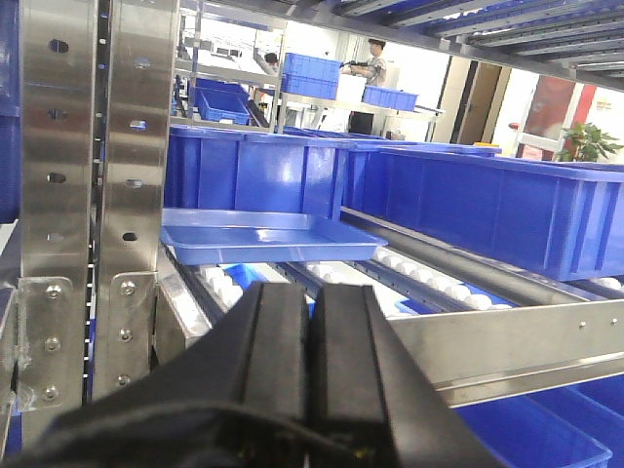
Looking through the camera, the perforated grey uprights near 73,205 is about 15.2 inches away.
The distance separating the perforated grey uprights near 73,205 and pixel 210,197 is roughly 17.9 inches.
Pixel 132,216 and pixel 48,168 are 2.9 inches apart.
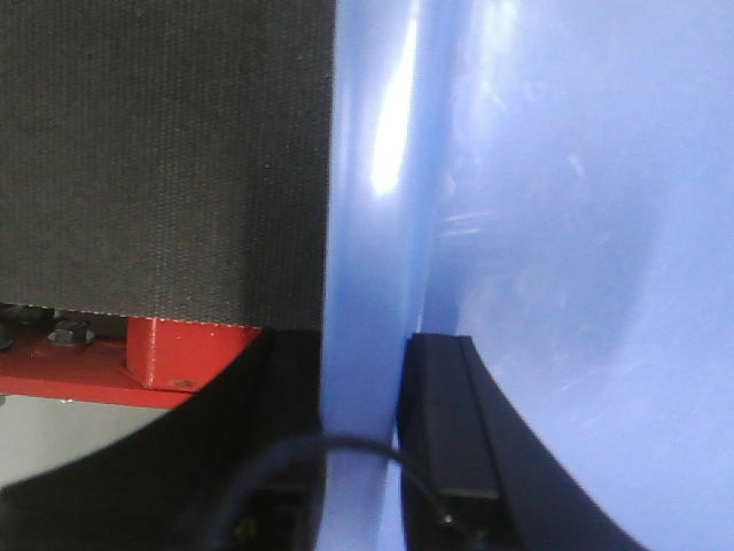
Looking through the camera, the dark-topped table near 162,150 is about 7.8 inches away.
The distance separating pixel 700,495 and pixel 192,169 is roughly 7.4 inches.
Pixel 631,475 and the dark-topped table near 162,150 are 7.1 inches apart.
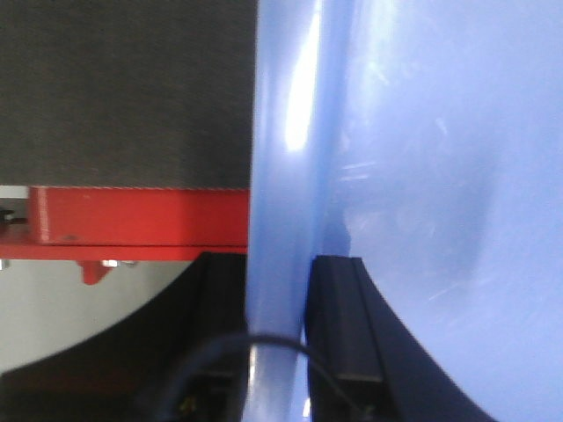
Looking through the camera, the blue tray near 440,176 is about 5.5 inches away.
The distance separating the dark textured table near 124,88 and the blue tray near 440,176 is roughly 6.7 inches.
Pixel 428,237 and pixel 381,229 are 0.6 inches apart.
